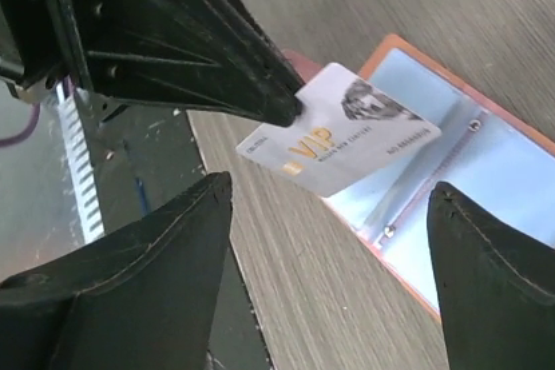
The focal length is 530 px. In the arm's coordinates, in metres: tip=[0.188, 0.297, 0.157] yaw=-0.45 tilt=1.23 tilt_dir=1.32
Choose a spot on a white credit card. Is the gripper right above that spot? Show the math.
White credit card: at (351, 131)
Where the gripper would land: (462, 233)
Offset right in the picture ≈ -0.018 m
Offset up in the picture ≈ 0.033 m
Picture right, in the arm's axes = (cos(yaw), sin(yaw)) = (cos(-0.45), sin(-0.45)) = (0.900, -0.435)
Picture up, in the arm's axes = (-sin(yaw), cos(yaw)) = (0.435, 0.900)
Move = offset right * picture right + offset up * picture up = -0.018 * (0.900, -0.435) + 0.033 * (0.435, 0.900) = (-0.002, 0.038) m
New position = tip + move = (0.188, 0.297) + (-0.002, 0.038) = (0.186, 0.335) m
Length of the move = sqrt((-0.002)^2 + 0.038^2) = 0.038 m
Lined up (within 0.02 m)? 0.038 >= 0.02, so no
